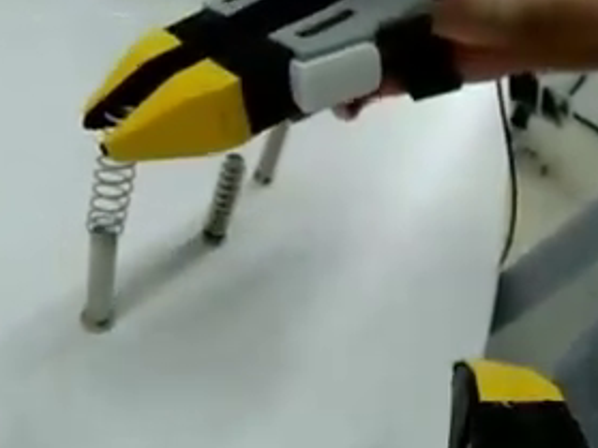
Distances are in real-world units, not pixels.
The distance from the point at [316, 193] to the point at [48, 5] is 52 cm.
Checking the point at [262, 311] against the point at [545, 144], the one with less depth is the point at [262, 311].
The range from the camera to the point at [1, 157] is 27 cm.
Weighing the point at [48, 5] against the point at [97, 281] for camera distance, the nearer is the point at [97, 281].
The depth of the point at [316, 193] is 36 cm.
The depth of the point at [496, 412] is 9 cm.
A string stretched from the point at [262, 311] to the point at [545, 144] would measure 386 cm.
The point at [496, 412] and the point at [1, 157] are 32 cm apart.
